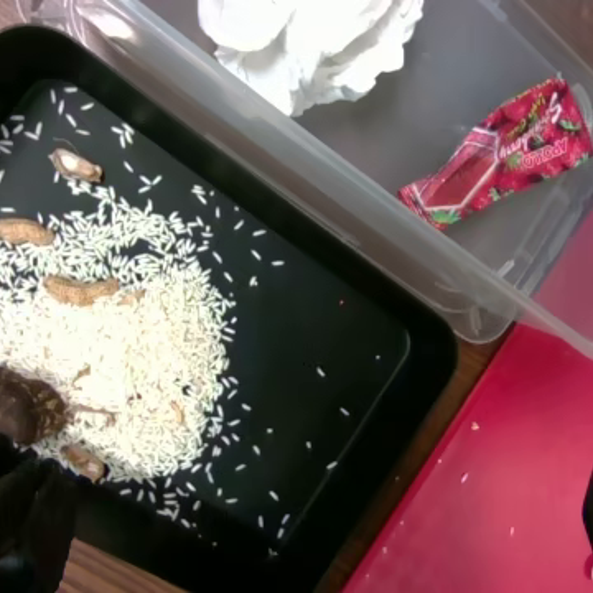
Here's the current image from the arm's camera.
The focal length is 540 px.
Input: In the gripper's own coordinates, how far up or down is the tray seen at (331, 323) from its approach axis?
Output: Down 78 mm
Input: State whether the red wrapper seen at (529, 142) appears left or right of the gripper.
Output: Right
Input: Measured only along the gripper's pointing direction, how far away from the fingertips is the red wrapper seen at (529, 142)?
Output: 257 mm
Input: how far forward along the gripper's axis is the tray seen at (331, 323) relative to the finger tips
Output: 203 mm
